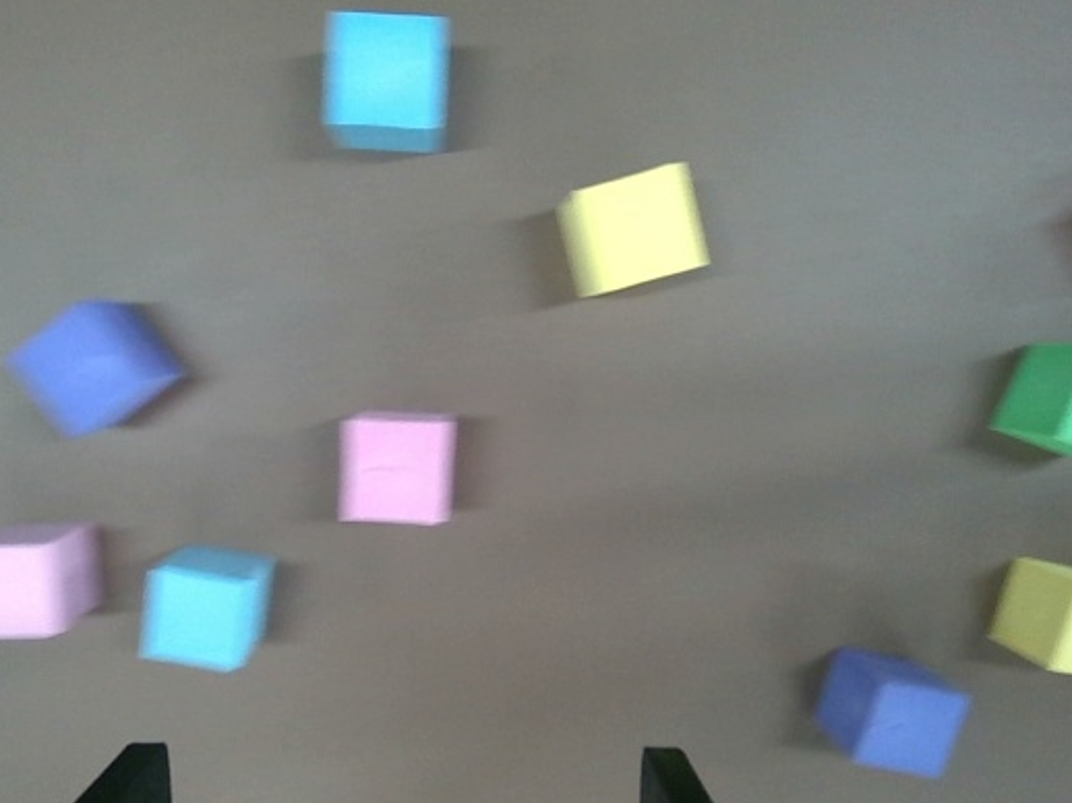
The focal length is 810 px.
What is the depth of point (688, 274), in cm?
53.0
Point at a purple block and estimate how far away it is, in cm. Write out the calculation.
Position in the image: (888, 708)
Opposite edges: (877, 766), (906, 660)
Span in the image = √((906 - 877)² + (766 - 660)²) = 110 px
Actual span ≈ 7.8 cm
Distance = focal length · actual span / span in the image = 810 · 7.8 / 110 = 57.4 cm
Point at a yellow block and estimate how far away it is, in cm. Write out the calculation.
Position in the image: (630, 230)
Opposite edges: (620, 178), (645, 281)
Span in the image = √((645 - 620)² + (281 - 178)²) = 106 px
Actual span ≈ 6.0 cm
Distance = focal length · actual span / span in the image = 810 · 6.0 / 106 = 45.8 cm
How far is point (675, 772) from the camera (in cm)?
13.6
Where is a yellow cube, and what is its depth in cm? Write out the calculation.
Position in the image: (1054, 613)
Opposite edges: (1047, 668), (1068, 568)
Span in the image = √((1068 - 1047)² + (668 - 568)²) = 102 px
Actual span ≈ 6.7 cm
Distance = focal length · actual span / span in the image = 810 · 6.7 / 102 = 53.2 cm
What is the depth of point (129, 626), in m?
0.572
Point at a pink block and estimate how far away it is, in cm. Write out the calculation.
Position in the image: (396, 454)
Opposite edges: (342, 465), (452, 470)
Span in the image = √((452 - 342)² + (470 - 465)²) = 110 px
Actual span ≈ 6.7 cm
Distance = focal length · actual span / span in the image = 810 · 6.7 / 110 = 49.3 cm
